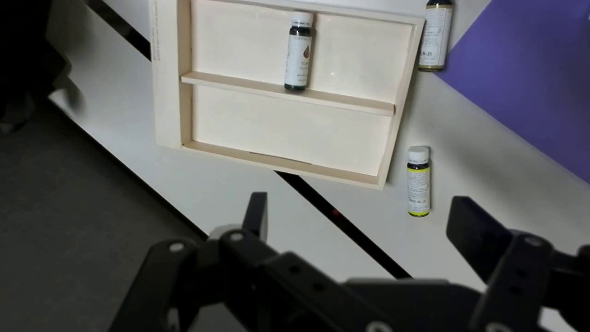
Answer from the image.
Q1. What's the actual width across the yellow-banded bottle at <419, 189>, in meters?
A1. Roughly 0.024 m

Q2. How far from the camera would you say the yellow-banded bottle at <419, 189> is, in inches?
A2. Roughly 14.7 in

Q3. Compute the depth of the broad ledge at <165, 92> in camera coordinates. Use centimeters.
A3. Roughly 40.1 cm

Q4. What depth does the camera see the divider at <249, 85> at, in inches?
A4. Roughly 15.1 in

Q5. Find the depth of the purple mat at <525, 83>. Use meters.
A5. Roughly 0.332 m

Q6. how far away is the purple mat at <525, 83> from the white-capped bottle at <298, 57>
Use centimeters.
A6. Roughly 22.6 cm

